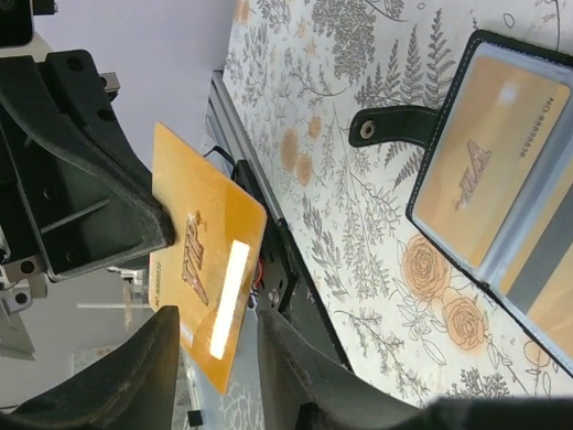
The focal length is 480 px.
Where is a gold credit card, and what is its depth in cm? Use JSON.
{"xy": [509, 105], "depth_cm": 20.4}
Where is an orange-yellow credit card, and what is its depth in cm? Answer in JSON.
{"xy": [201, 268], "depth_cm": 15.2}
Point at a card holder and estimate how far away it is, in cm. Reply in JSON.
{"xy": [544, 204], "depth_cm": 19.0}
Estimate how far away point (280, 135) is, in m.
0.470
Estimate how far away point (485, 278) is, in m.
0.221
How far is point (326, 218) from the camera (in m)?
0.385
